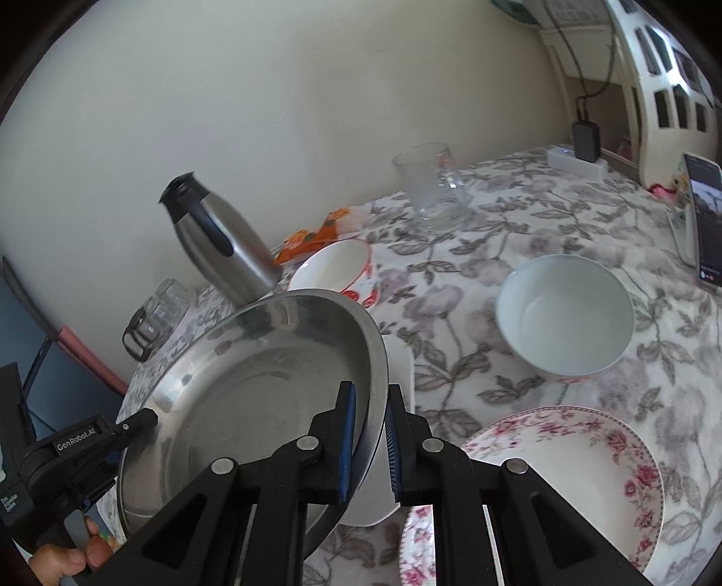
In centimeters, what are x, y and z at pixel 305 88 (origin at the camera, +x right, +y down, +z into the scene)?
(-12.0, -45.7, 40.2)

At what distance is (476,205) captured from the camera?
377 millimetres

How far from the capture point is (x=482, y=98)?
0.403 m

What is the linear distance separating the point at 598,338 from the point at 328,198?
570 millimetres

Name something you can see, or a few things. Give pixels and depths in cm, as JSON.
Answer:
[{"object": "rose-patterned plate", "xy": [573, 469], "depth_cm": 13.0}, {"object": "red-trimmed bowl", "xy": [336, 266], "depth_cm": 36.5}, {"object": "steel plate", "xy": [253, 388], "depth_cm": 20.0}, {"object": "round pale bowl", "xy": [564, 316], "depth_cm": 18.7}]

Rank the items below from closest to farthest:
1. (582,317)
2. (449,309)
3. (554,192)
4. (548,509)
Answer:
(548,509) → (582,317) → (449,309) → (554,192)

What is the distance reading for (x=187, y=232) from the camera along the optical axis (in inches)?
14.94

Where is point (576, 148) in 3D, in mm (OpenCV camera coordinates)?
(346, -279, 292)

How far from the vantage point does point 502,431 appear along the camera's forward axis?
0.527 feet

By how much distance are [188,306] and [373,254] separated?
1.831 feet

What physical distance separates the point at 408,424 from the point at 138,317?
0.793 metres

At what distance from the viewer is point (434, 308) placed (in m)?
0.289

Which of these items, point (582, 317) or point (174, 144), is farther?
point (174, 144)

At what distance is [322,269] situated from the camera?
0.367 m

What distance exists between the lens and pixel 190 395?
21.2 centimetres

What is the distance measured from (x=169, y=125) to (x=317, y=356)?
67.3cm

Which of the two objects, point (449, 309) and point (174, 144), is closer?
point (449, 309)

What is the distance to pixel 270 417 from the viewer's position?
0.177m
